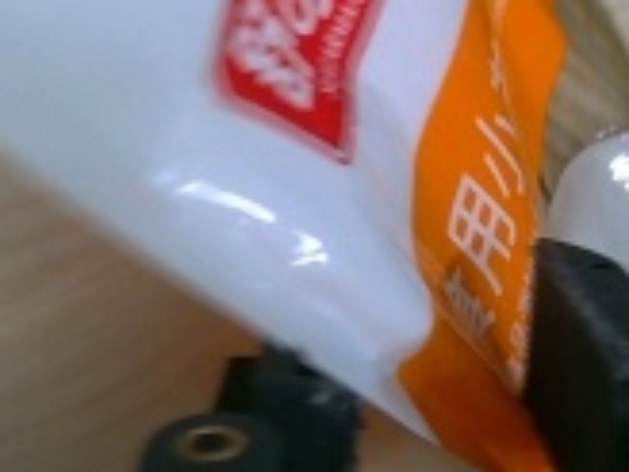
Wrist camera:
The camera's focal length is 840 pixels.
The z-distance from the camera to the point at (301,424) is 7.9 centimeters.
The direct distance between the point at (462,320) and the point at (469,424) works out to 1.2 centimeters.
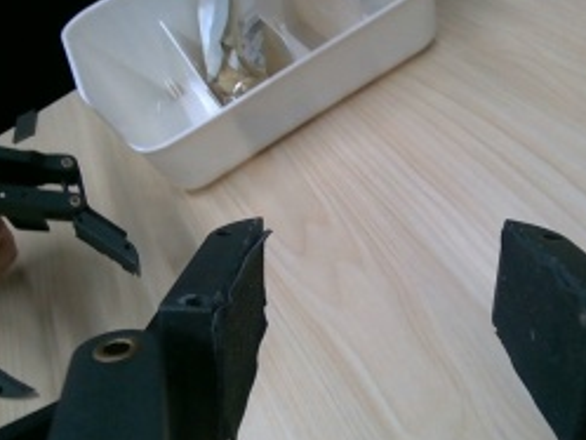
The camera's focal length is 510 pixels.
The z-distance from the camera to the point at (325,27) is 38.8 centimeters.
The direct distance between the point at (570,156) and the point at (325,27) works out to 21.2 centimeters.
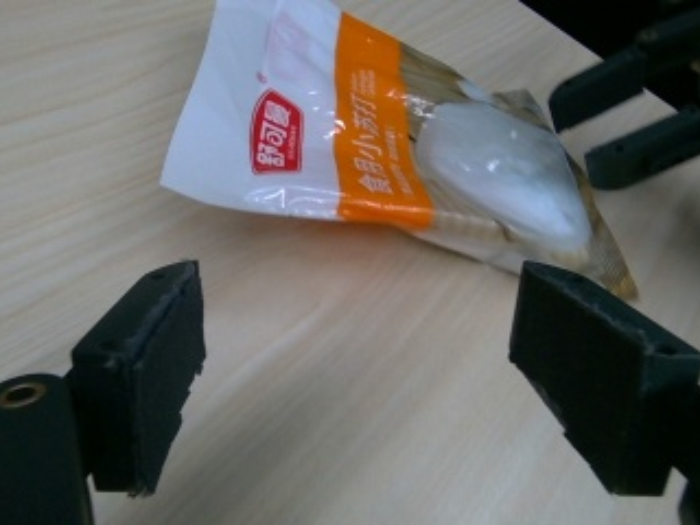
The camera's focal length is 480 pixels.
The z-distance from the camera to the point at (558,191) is 21.8 centimeters.
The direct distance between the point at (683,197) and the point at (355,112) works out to 21.9 centimeters.
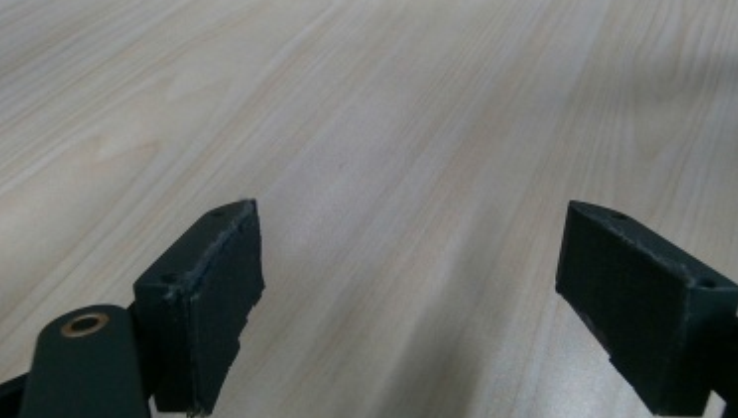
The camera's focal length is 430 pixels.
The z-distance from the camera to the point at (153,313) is 6.7 centimeters.
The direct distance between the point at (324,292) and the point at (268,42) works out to 12.5 centimeters.
